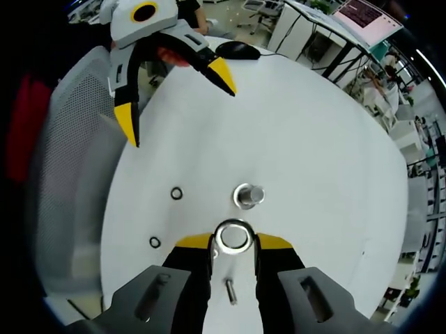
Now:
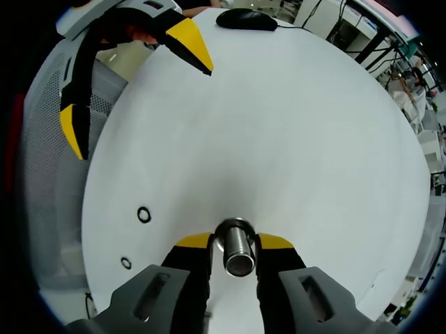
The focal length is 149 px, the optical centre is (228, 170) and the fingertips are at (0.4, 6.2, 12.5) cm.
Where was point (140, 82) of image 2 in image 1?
[164, 95]
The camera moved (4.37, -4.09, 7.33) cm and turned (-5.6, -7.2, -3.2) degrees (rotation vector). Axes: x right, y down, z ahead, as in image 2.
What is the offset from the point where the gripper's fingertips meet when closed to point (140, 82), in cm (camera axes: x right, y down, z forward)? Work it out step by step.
Match in image 1: (164, 95)
Lens distortion: too large to triangulate
Depth by eye ≈ 15.5 cm
Right of the camera ≈ -12.4 cm
Down from the camera ≈ -12.4 cm
Offset = (right, down, depth) − fingertips = (-12.4, -12.4, 15.5) − (0.4, 6.2, 12.5) = (-12.8, -18.6, 3.0) cm
Is that point where the fingertips would close? no
